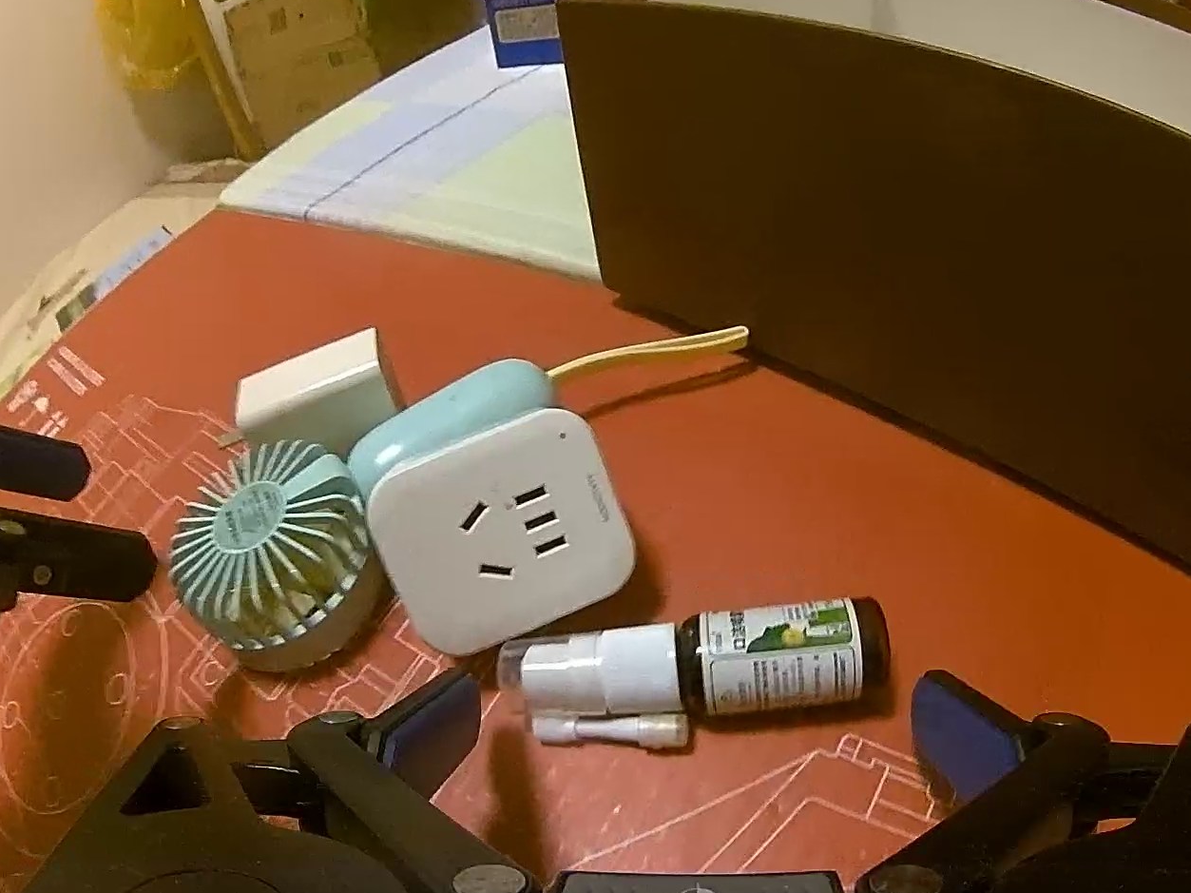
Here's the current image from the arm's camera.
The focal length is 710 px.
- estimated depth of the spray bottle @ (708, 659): 6.0 inches
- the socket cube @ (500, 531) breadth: 2.2 inches
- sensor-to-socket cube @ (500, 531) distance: 6.2 inches
